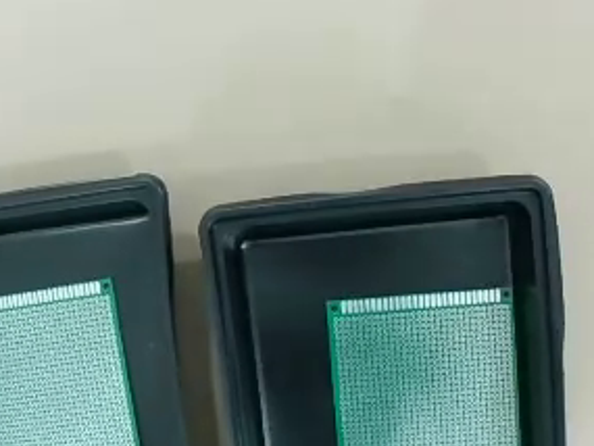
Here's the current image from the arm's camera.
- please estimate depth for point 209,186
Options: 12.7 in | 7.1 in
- 12.7 in
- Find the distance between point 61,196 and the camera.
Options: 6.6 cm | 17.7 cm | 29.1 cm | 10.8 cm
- 29.1 cm
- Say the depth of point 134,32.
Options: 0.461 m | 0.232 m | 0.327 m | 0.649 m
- 0.327 m
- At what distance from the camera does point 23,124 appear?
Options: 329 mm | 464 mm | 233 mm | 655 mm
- 329 mm
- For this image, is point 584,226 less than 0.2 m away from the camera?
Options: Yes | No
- No
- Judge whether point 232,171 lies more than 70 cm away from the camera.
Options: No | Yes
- No
